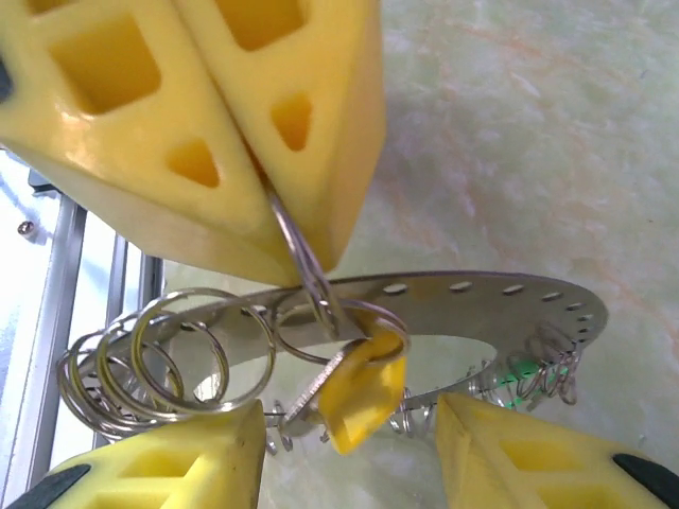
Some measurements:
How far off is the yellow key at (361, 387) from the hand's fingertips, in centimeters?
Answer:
1.2 centimeters.
